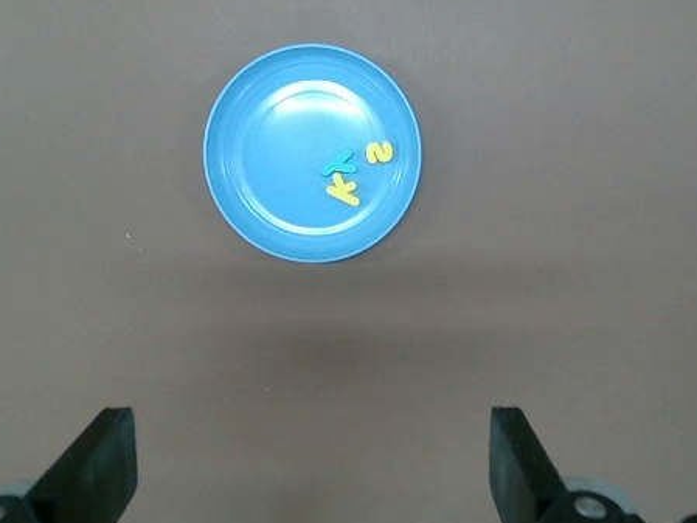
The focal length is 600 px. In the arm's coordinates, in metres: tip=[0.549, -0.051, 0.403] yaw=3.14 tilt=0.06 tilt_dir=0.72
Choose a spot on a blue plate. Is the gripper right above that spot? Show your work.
Blue plate: at (311, 143)
Where the gripper would land: (360, 205)
Gap right in the picture ≈ -0.044 m
Gap up in the picture ≈ 0.058 m
Picture right, in the arm's axes = (cos(yaw), sin(yaw)) = (cos(3.14), sin(3.14)) = (-1.000, 0.002)
Picture up, in the arm's axes = (-sin(yaw), cos(yaw)) = (-0.002, -1.000)
Move = gap right × picture right + gap up × picture up = -0.044 × (-1.000, 0.002) + 0.058 × (-0.002, -1.000) = (0.044, -0.058) m
Target = tip + move = (0.549, -0.051) + (0.044, -0.058) = (0.593, -0.109) m
Length of the move = √(0.044² + (-0.058)²) = 0.073 m
Lined up (within 0.02 m)? 0.073 ≥ 0.02, so no
